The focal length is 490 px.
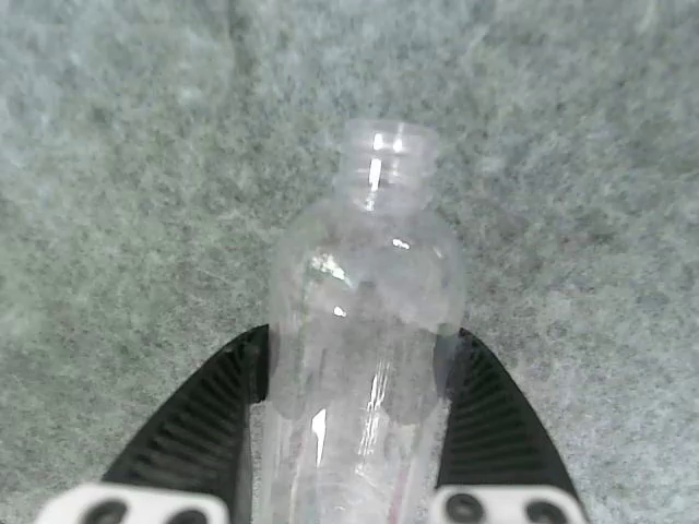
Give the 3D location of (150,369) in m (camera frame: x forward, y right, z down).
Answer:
(0.140, -0.059, 0.030)

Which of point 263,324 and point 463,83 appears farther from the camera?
point 263,324

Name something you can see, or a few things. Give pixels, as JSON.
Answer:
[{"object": "clear uncapped bottle", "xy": [366, 307]}]

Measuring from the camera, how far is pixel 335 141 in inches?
4.36

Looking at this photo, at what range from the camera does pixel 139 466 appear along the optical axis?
79 millimetres

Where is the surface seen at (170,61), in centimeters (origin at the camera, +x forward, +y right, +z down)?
(10.5, -4.0, -4.3)

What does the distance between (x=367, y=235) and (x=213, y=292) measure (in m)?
0.046

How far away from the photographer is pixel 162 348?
0.137 m

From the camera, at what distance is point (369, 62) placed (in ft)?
0.341

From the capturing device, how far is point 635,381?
137 mm

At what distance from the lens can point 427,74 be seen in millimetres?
104

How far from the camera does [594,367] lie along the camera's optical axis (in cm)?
13.5

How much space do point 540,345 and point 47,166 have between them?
131 mm

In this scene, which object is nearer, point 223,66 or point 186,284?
point 223,66

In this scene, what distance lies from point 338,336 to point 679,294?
0.286 ft

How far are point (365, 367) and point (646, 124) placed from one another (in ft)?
0.277

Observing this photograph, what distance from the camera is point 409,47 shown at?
0.102 meters
